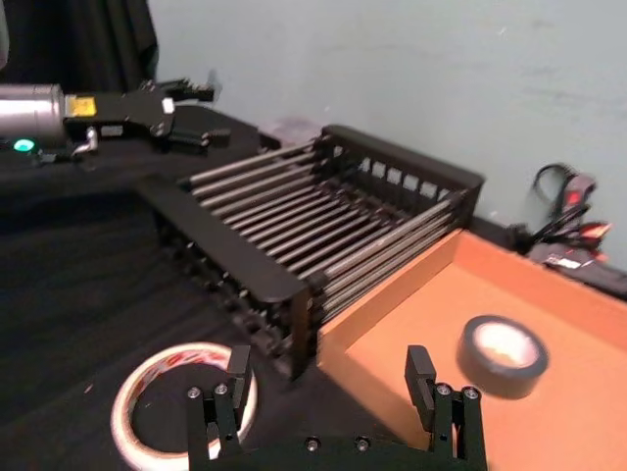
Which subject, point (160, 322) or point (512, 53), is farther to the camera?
point (512, 53)

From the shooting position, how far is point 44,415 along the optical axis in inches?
9.98

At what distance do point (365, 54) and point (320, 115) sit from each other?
13.2cm

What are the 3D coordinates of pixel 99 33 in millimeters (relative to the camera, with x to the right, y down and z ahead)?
(-503, -481, 887)

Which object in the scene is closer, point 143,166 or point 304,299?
point 304,299

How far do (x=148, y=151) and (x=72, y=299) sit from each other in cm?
36.5

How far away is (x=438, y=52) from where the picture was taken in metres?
0.455

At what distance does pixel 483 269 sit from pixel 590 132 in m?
0.169

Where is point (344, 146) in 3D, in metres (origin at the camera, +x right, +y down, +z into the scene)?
(0.035, -0.117, 0.479)

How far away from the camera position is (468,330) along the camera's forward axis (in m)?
0.290

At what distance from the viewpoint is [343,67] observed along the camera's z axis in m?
0.568

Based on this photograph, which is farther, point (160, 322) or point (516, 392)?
point (160, 322)

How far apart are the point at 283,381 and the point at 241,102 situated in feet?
2.131

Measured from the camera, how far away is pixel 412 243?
34.5 centimetres

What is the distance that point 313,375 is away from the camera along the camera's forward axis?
0.943 ft

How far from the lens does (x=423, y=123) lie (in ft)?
1.657

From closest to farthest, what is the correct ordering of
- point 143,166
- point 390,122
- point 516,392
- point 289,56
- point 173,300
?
point 516,392
point 173,300
point 390,122
point 143,166
point 289,56

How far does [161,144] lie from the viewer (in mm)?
382

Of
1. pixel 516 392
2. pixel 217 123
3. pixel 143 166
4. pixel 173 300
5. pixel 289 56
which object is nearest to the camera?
pixel 516 392

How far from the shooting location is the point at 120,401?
25.1 centimetres

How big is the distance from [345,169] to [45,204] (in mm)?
385

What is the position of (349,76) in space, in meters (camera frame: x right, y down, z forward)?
(0.049, -0.243, 0.566)

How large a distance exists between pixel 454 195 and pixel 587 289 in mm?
134
